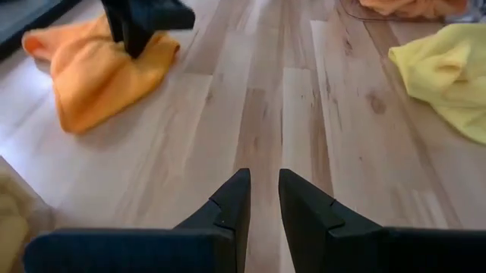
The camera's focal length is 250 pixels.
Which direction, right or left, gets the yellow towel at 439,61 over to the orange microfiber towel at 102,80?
Left

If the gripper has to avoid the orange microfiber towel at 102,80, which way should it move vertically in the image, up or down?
Down

